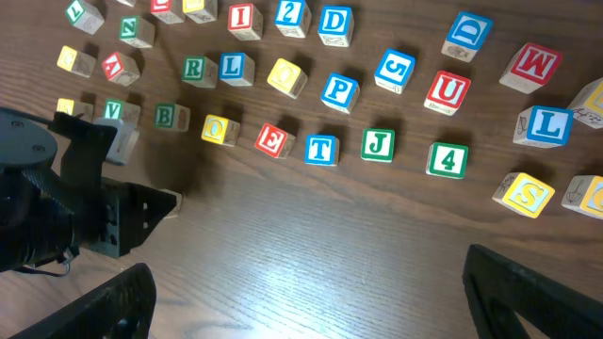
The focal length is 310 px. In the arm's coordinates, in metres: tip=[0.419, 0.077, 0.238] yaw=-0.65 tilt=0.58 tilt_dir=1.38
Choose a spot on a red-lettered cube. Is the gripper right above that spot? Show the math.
Red-lettered cube: pixel (447, 93)
Where the gripper would land: (362, 219)
Error right in the picture ≈ 0.081 m
Error up in the picture ≈ 0.120 m
Picture right, in the arm's axes = (cos(yaw), sin(yaw)) = (cos(-0.65), sin(-0.65)) = (0.796, -0.605)
Picture up, in the arm's axes = (-sin(yaw), cos(yaw)) = (0.605, 0.796)
Move = error right × picture right + error up × picture up = 0.081 × (0.796, -0.605) + 0.120 × (0.605, 0.796) = (0.137, 0.047) m
Target = tip + move = (0.419, 0.077) + (0.137, 0.047) = (0.556, 0.124) m
Length of the move = √(0.137² + 0.047²) = 0.145 m
Lined up (within 0.02 m)? 0.145 ≥ 0.02, so no
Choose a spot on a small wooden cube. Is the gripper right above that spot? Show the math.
Small wooden cube: pixel (524, 194)
Where the gripper would land: (362, 219)
Error right in the picture ≈ 0.139 m
Error up in the picture ≈ 0.028 m
Picture right, in the arm's axes = (cos(yaw), sin(yaw)) = (cos(-0.65), sin(-0.65)) = (0.796, -0.605)
Picture up, in the arm's axes = (-sin(yaw), cos(yaw)) = (0.605, 0.796)
Move = error right × picture right + error up × picture up = 0.139 × (0.796, -0.605) + 0.028 × (0.605, 0.796) = (0.128, -0.062) m
Target = tip + move = (0.419, 0.077) + (0.128, -0.062) = (0.547, 0.015) m
Length of the move = √(0.128² + (-0.062)²) = 0.142 m
Lined up (within 0.02 m)? 0.142 ≥ 0.02, so no
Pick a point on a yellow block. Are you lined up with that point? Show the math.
Yellow block: pixel (285, 73)
Where the gripper would land: (362, 219)
Error right in the picture ≈ -0.077 m
Error up in the picture ≈ 0.155 m
Picture right, in the arm's axes = (cos(yaw), sin(yaw)) = (cos(-0.65), sin(-0.65)) = (0.796, -0.605)
Picture up, in the arm's axes = (-sin(yaw), cos(yaw)) = (0.605, 0.796)
Move = error right × picture right + error up × picture up = -0.077 × (0.796, -0.605) + 0.155 × (0.605, 0.796) = (0.032, 0.170) m
Target = tip + move = (0.419, 0.077) + (0.032, 0.170) = (0.451, 0.247) m
Length of the move = √(0.032² + 0.170²) = 0.173 m
Lined up (within 0.02 m)? 0.173 ≥ 0.02, so no
